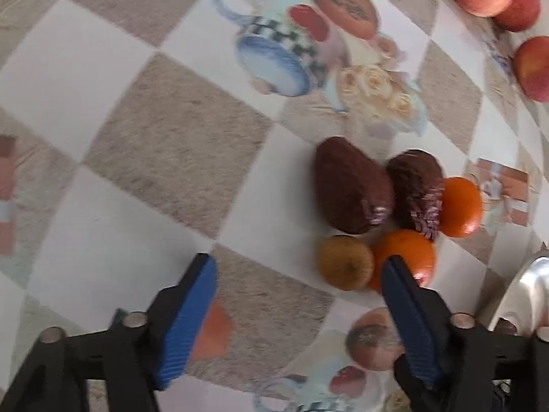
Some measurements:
In image terms, which way, left or right, should the gripper shift to go from the dark brown wrinkled avocado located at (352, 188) over to the orange located at (461, 207)?
Right
If the orange located at (461, 207) and the dark brown wrinkled avocado were packed into a tray keeping their left-to-right order from the photo, which end would the orange located at (461, 207) go in, right or left?
Right
